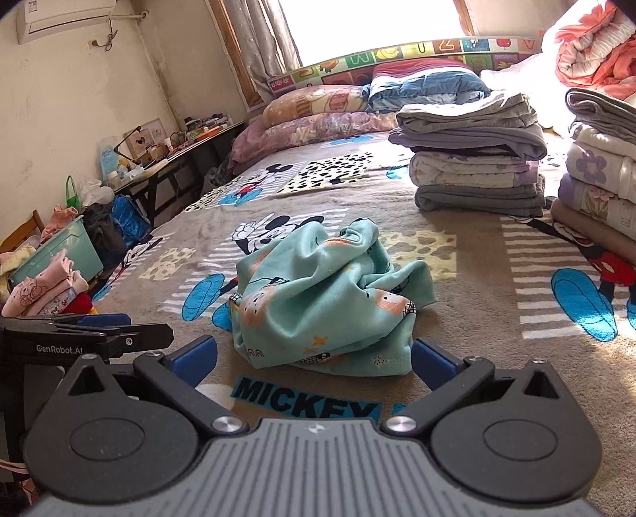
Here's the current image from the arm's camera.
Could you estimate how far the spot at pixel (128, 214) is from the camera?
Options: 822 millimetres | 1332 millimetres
1332 millimetres
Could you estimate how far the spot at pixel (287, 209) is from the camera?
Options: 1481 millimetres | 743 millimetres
743 millimetres
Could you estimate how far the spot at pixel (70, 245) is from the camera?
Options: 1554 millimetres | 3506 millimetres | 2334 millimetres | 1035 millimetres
1035 millimetres
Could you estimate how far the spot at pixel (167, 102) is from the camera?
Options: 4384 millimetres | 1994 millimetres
1994 millimetres
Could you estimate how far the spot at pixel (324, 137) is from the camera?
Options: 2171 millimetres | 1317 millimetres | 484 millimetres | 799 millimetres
1317 millimetres
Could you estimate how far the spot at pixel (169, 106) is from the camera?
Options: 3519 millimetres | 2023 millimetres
2023 millimetres
